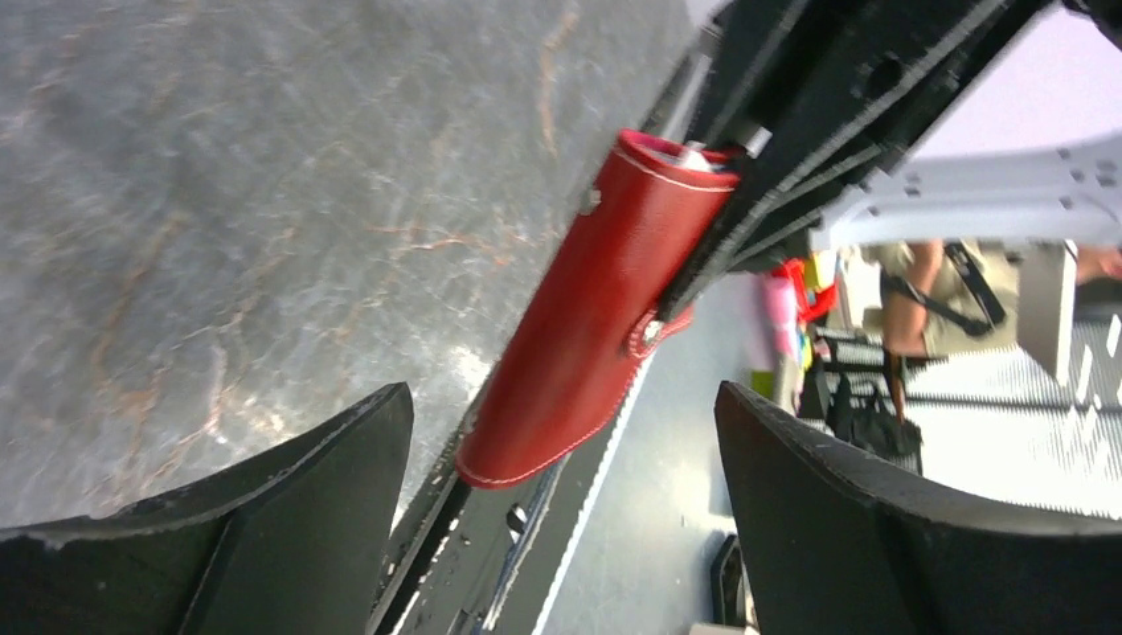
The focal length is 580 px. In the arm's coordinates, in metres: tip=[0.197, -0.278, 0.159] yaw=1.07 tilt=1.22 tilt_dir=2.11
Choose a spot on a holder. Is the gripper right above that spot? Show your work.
Holder: at (584, 344)
Where the gripper would land: (558, 390)
Error right in the image: about -0.001 m
Error up in the image: about 0.012 m
Image right, in the arm's axes = (cos(yaw), sin(yaw)) = (cos(1.07), sin(1.07)) = (0.480, 0.877)
Image up, in the arm's axes = (-sin(yaw), cos(yaw)) = (-0.877, 0.480)
Move = error right * image right + error up * image up = -0.001 * (0.480, 0.877) + 0.012 * (-0.877, 0.480) = (-0.011, 0.005) m
New position = tip + move = (0.197, -0.278) + (-0.011, 0.005) = (0.186, -0.273) m
Distance to move = sqrt((-0.011)^2 + 0.005^2) = 0.012 m
Lined up (within 0.02 m)? 0.012 < 0.02, so yes
